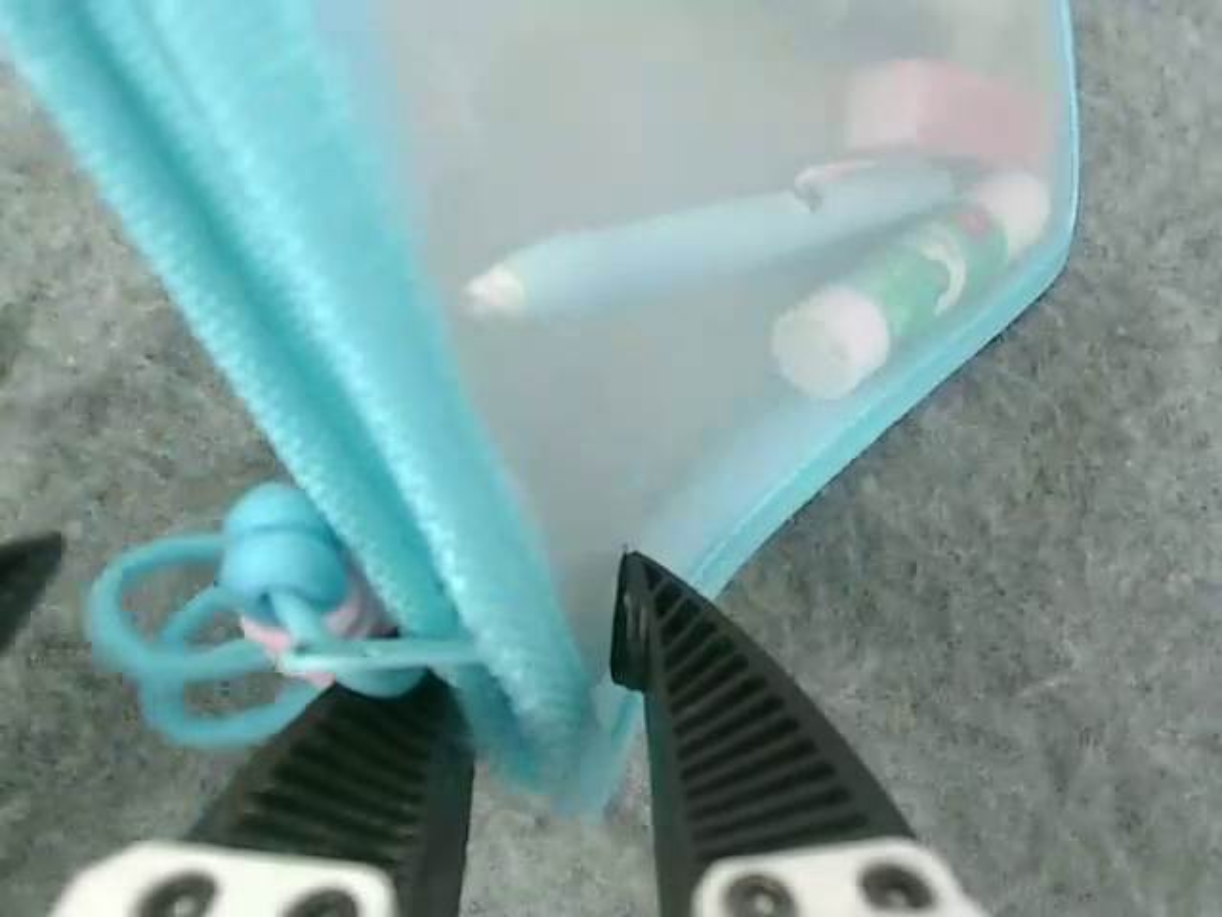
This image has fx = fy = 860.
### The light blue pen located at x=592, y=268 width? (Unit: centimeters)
1.5 centimeters

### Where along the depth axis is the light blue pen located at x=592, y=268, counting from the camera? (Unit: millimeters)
175 millimeters

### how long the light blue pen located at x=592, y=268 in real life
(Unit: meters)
0.109 meters

